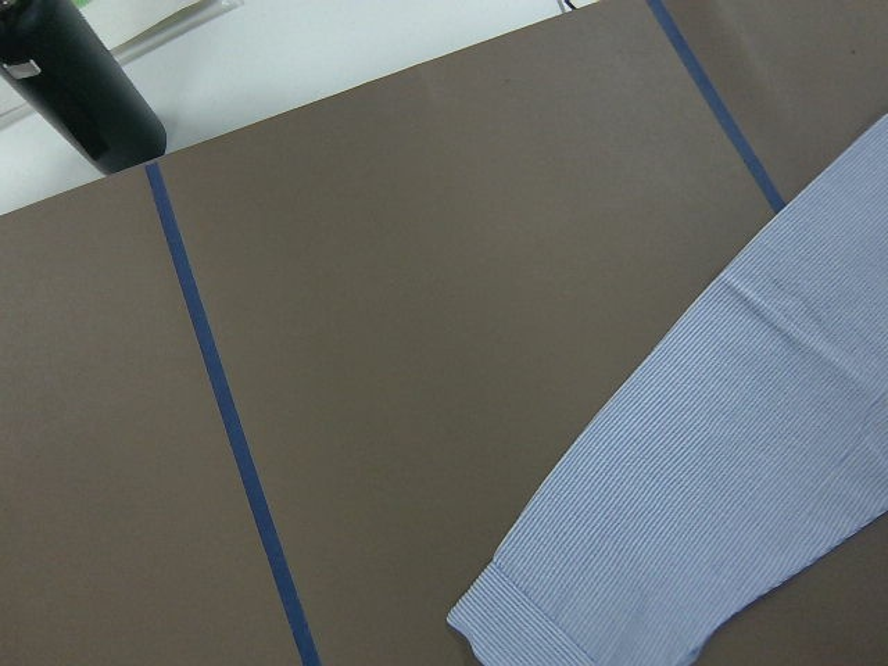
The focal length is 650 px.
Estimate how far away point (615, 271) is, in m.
0.441
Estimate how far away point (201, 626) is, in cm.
38.5
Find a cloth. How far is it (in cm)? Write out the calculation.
Location: (731, 464)
Edge pixels: (647, 357), (849, 536)
Size in the image = sqrt((849 - 647)^2 + (536 - 357)^2) = 270 px
Actual size ≈ 16.1 cm
Distance = focal length * actual size / size in the image = 650 * 16.1 / 270 = 38.8 cm
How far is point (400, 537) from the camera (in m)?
0.398
